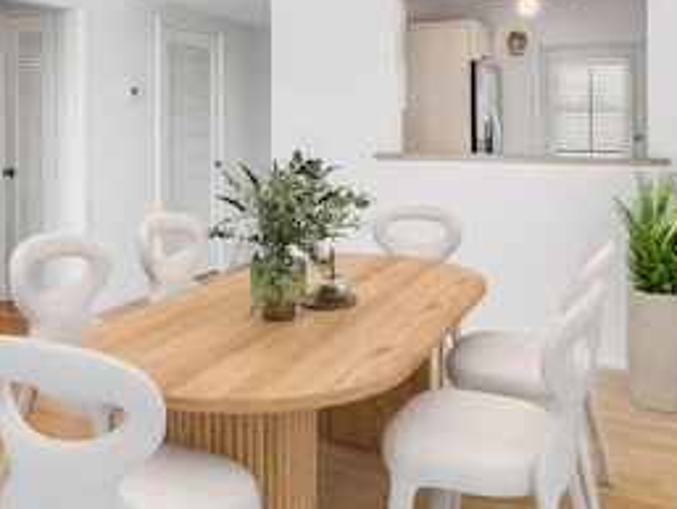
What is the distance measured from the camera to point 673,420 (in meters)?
3.96

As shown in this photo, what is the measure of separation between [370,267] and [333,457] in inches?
29.0

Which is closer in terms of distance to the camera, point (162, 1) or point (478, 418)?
point (478, 418)

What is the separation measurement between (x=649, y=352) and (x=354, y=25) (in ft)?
7.59

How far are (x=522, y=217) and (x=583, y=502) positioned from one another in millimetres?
2371

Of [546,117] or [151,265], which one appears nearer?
[151,265]

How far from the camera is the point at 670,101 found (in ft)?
14.5

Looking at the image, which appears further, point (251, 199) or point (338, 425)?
point (338, 425)

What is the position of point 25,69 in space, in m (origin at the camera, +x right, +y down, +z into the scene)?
(-2.10, -1.22, 5.37)

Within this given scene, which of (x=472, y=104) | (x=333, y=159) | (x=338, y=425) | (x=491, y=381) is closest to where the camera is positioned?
(x=491, y=381)

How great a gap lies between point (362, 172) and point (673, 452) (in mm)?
2195

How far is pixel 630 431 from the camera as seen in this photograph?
150 inches

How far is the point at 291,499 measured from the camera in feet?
6.96

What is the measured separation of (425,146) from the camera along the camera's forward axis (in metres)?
6.68

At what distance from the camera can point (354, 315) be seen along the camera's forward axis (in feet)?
8.14

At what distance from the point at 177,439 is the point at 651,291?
2.64 meters

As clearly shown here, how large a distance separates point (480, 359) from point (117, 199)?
10.7 ft

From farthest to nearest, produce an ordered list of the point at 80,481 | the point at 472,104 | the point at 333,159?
the point at 472,104 → the point at 333,159 → the point at 80,481

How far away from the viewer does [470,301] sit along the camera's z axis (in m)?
2.73

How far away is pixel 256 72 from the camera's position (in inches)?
299

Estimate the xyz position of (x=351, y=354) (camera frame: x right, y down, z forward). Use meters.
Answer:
(0.02, 0.22, 2.06)

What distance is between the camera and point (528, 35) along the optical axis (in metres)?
7.35

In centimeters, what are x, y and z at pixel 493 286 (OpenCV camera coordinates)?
(81, 15, 488)
